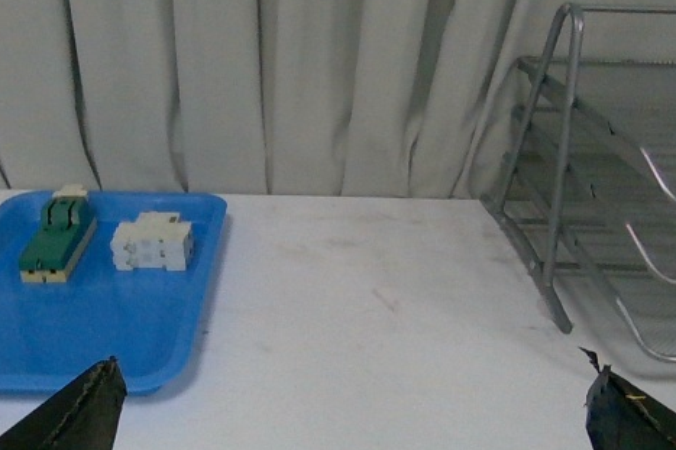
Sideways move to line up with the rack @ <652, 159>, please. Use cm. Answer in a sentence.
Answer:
Centering the tool tip on the rack @ <652, 159> calls for a sideways translation of 24.7 centimeters right.
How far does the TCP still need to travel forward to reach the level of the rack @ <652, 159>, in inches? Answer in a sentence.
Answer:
Counting only the direction the gripper points, the rack @ <652, 159> is ahead of the jaw tips by 12.2 inches.
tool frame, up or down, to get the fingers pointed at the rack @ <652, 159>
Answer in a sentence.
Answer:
In the tool frame, the vertical direction toward the rack @ <652, 159> is down.
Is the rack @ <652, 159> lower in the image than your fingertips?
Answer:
No.
